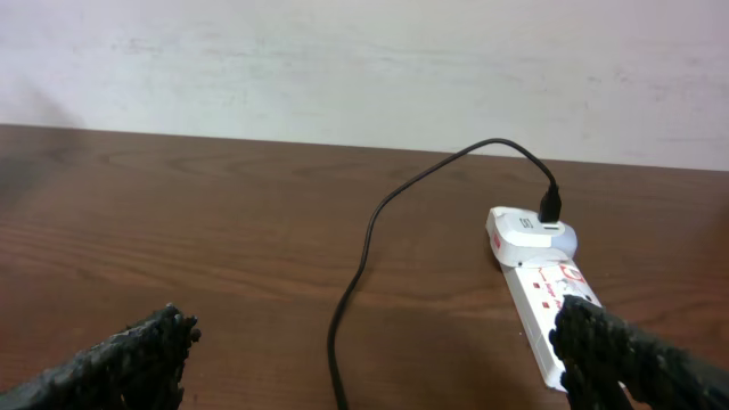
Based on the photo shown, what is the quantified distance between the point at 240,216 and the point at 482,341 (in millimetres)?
289

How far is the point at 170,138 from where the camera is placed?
624 millimetres

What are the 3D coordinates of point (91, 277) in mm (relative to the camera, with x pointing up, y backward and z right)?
(-69, -341, -251)

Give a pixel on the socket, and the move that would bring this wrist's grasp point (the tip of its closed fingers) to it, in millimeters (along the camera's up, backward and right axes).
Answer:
(547,298), offset (-43, -204, 151)

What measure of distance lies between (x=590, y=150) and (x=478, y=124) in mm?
188

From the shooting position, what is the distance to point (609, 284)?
35.0 cm

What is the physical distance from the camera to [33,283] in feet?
1.09

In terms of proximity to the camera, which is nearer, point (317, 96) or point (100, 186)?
point (100, 186)

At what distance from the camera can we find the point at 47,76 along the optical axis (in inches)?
23.53

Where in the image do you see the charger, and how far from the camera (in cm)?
[550,206], 33.4 cm

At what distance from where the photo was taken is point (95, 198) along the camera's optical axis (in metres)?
0.46

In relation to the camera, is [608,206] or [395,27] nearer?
[608,206]

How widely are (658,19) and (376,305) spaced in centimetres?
53.8

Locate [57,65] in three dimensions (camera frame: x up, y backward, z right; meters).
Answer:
(0.221, -0.586, -0.486)

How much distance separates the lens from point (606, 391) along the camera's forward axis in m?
0.08

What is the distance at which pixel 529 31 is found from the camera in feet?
1.68

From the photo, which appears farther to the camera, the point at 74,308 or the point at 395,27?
the point at 395,27

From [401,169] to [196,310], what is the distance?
338 millimetres

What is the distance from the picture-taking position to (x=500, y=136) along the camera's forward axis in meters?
0.59
